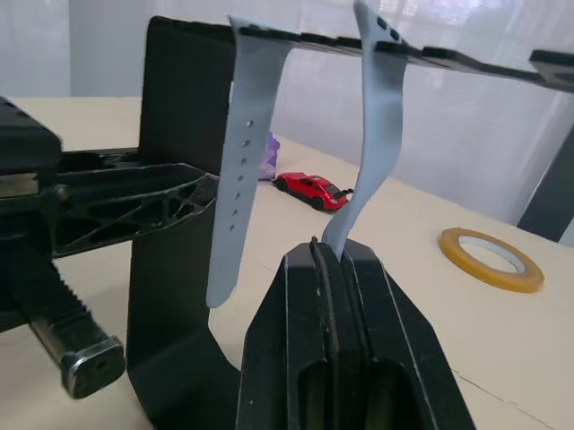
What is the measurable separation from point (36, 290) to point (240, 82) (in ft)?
0.267

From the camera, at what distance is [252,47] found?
0.342ft

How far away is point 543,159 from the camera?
2.106 feet

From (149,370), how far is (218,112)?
0.133m

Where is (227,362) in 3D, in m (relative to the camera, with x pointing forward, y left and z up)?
(0.200, 0.032, -0.086)

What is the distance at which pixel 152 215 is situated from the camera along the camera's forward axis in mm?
127

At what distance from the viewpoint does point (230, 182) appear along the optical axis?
126mm

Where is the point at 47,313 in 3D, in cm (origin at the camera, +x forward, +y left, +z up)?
(8.8, 5.9, -2.6)

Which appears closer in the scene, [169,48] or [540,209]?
[169,48]

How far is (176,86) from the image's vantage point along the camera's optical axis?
0.404 feet

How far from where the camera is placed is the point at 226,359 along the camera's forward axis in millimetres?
201

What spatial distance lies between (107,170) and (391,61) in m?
0.091

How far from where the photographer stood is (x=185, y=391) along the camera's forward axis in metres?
0.177

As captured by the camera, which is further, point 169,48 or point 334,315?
point 169,48

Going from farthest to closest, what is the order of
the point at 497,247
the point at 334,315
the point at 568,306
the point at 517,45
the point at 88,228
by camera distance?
the point at 517,45 → the point at 497,247 → the point at 568,306 → the point at 88,228 → the point at 334,315

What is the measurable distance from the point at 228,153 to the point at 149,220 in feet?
0.126

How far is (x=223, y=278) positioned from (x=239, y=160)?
0.054 meters

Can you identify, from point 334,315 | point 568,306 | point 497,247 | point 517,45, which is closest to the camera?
point 334,315

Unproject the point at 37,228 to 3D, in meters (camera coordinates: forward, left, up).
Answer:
(0.099, 0.069, -0.005)

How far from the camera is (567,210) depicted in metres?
0.614

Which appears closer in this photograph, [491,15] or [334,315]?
[334,315]

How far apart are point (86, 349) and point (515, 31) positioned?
776 millimetres

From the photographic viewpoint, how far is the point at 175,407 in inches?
6.69
